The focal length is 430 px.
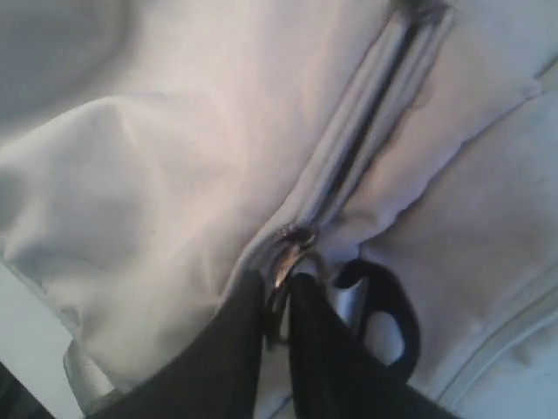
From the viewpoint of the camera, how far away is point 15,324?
15.88 inches

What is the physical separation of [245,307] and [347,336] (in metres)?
0.023

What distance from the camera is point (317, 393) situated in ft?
0.249

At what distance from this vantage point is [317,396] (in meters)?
0.076

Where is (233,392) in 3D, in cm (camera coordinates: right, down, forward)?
(-0.7, 3.2, 6.8)

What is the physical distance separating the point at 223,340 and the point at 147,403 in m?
0.022

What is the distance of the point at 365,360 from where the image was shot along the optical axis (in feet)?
0.253

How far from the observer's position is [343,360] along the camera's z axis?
0.252 ft

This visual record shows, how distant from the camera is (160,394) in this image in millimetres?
64

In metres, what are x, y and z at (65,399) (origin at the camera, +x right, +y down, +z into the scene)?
(-0.182, 0.179, 0.372)

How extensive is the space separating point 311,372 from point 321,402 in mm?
13

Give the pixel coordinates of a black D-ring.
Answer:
[384,305]

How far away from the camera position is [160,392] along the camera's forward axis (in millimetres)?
65

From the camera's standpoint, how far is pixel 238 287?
10.6cm
